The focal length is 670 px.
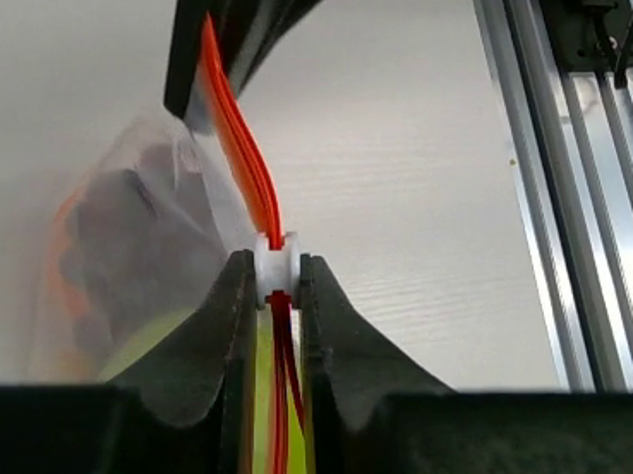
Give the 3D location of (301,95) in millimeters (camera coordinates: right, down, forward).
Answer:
(-10, -91, 425)

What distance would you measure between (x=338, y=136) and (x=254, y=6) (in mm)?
300

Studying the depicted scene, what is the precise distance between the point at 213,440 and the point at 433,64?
0.425 m

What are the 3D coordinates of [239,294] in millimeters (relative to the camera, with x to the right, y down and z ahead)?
(-13, 10, 117)

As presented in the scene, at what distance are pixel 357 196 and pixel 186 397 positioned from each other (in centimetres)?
34.8

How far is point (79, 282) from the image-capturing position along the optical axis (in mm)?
363

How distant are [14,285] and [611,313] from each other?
0.363 metres

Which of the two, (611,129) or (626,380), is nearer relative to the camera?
(626,380)

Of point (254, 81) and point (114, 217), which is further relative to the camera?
point (254, 81)

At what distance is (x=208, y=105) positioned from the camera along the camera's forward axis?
0.141m

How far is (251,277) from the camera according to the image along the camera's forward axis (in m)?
0.129

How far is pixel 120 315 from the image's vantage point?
367mm

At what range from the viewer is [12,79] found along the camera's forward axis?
1.259 feet

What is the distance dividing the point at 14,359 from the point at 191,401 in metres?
0.316

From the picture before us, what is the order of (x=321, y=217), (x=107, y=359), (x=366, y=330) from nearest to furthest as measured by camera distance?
(x=366, y=330)
(x=107, y=359)
(x=321, y=217)

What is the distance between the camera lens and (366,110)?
17.06 inches

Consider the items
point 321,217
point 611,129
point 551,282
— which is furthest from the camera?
point 611,129

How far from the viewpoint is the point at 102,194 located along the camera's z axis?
369 mm

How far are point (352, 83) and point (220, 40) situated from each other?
0.313 m

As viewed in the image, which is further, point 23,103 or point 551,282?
point 551,282

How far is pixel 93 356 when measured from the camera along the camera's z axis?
1.181 ft

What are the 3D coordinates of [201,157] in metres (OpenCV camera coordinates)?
(-0.066, -0.046, 0.381)

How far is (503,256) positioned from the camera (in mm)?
430
